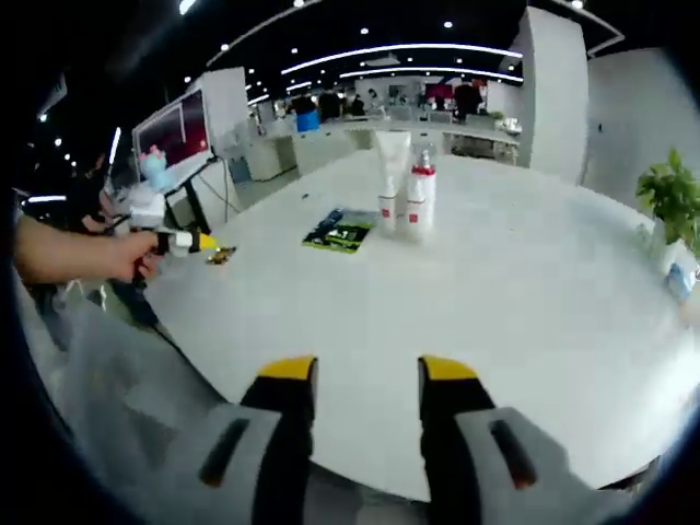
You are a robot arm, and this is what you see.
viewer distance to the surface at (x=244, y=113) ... 3470 mm.
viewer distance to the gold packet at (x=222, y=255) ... 425 mm.
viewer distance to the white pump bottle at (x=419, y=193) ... 352 mm.
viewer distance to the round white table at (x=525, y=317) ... 251 mm.
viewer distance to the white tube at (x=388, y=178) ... 369 mm.
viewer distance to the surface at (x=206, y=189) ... 1608 mm.
